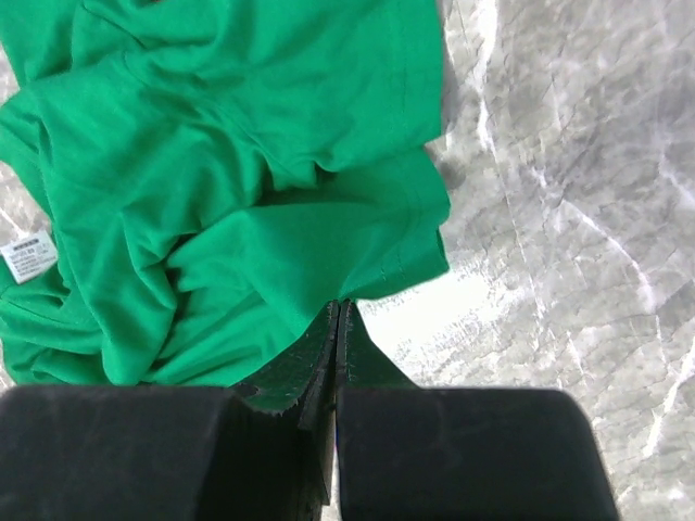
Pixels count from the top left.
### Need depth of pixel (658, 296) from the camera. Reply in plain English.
Pixel (658, 296) has a depth from the camera of 189 mm.

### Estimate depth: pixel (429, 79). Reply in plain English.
Relative to the camera, pixel (429, 79) sits at a depth of 188 mm.

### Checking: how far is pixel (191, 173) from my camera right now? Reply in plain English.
Pixel (191, 173) lies at roughly 225 mm from the camera.

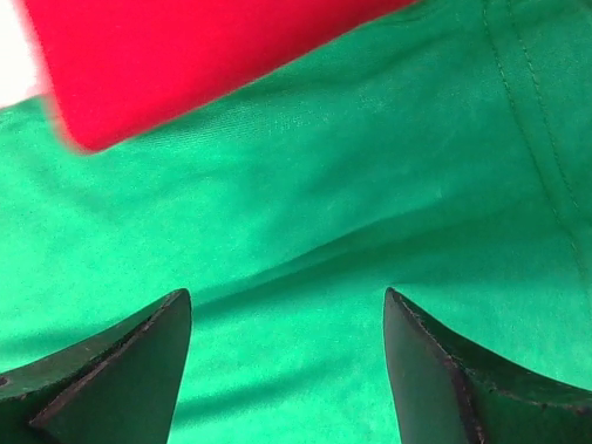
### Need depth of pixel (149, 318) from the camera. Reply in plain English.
Pixel (149, 318) has a depth from the camera of 115 mm.

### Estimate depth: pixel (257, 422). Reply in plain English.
Relative to the camera, pixel (257, 422) sits at a depth of 217 mm.

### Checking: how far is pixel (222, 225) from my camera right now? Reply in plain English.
Pixel (222, 225) lies at roughly 174 mm from the camera.

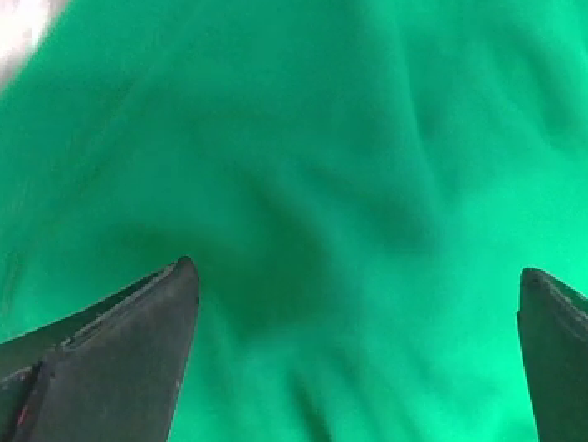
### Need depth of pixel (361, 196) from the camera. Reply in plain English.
Pixel (361, 196) has a depth from the camera of 176 mm.

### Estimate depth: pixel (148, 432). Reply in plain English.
Relative to the camera, pixel (148, 432) sits at a depth of 126 mm.

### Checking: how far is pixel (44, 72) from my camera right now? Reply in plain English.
Pixel (44, 72) lies at roughly 144 mm from the camera.

